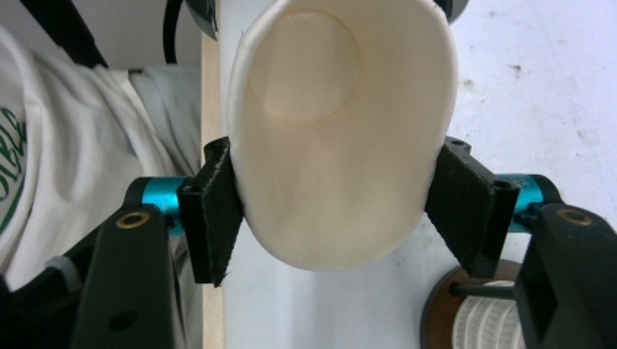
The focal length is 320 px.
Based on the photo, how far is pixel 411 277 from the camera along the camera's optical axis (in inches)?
8.61

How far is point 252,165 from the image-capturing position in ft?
0.314

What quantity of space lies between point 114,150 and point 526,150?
0.344 m

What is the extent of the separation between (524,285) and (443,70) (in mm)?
60

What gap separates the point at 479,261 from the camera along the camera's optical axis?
0.268ft

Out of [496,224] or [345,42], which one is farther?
[345,42]

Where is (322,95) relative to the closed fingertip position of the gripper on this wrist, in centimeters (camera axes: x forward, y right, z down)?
(4.2, -0.2, -4.5)

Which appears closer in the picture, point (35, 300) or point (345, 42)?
point (35, 300)

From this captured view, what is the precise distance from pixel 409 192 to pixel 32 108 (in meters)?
0.279

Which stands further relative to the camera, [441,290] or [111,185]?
[111,185]

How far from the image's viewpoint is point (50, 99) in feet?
0.811

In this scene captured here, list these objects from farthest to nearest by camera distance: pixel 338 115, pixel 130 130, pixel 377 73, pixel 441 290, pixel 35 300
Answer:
pixel 130 130, pixel 441 290, pixel 338 115, pixel 377 73, pixel 35 300

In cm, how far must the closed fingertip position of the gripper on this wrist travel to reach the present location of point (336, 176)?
2.2

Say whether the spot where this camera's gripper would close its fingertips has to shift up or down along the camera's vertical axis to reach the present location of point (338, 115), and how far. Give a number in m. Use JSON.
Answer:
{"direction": "up", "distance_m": 0.036}

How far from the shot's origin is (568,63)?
0.926ft

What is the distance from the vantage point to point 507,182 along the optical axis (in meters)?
0.077

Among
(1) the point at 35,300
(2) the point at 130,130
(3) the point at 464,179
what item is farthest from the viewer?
(2) the point at 130,130

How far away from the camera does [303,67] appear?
0.480 ft

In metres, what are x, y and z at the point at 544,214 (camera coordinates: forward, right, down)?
(0.069, 0.052, 0.009)

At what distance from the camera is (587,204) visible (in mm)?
243

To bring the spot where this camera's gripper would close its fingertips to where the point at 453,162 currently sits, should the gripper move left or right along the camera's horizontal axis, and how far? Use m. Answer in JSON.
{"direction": "right", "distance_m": 0.033}

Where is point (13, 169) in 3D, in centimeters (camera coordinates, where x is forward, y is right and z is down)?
(22.1, -20.7, -0.3)

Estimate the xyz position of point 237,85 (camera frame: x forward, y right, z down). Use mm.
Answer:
(78, -17, -22)

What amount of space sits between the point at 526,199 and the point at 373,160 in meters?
0.058

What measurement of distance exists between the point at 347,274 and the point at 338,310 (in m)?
0.024

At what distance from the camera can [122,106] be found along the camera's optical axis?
0.306m

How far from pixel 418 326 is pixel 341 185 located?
139mm
